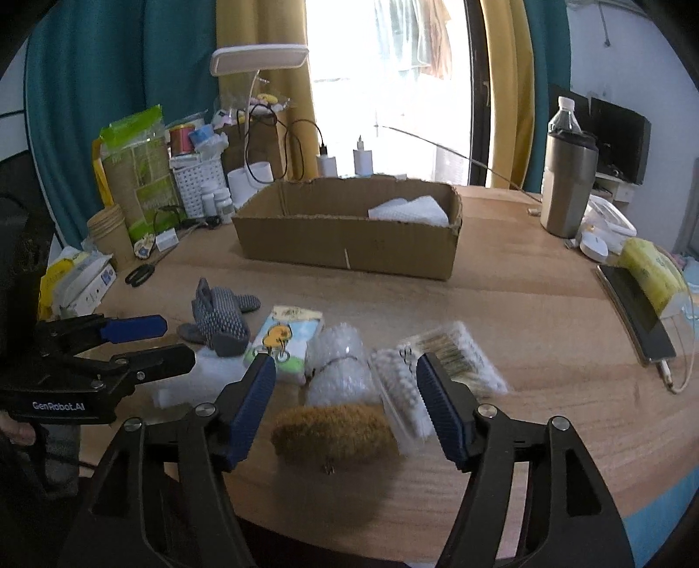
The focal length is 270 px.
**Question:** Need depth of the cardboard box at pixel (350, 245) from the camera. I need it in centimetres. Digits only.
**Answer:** 27.5

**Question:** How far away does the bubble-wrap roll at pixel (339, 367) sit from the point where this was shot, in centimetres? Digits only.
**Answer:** 16.7

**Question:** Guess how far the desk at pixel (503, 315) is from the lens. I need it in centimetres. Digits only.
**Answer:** 22.5

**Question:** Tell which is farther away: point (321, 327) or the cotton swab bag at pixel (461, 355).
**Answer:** point (321, 327)

